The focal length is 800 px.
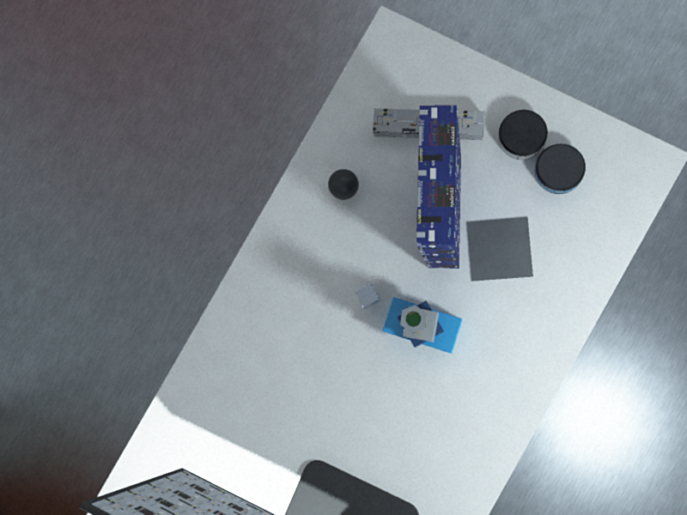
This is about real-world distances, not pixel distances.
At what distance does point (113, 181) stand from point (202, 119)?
32.8cm

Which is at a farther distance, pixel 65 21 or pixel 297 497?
pixel 65 21

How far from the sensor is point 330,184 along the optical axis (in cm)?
144.6

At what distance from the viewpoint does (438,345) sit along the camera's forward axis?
1369 millimetres

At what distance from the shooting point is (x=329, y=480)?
141.3cm

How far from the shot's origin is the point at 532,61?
7.401 feet

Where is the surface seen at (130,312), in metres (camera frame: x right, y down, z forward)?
(-0.629, 0.163, 2.357)

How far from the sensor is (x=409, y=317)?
1.266 meters

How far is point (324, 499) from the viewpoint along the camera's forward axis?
1411 mm

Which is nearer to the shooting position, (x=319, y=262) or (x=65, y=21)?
(x=319, y=262)

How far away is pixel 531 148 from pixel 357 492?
2.221 ft

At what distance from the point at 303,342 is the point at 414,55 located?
575mm

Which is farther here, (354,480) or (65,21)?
(65,21)

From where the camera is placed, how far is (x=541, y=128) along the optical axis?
140.8 cm

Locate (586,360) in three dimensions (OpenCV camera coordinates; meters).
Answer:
(0.645, 0.275, 2.126)

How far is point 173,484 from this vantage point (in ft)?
3.955

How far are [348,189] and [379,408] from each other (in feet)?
1.302
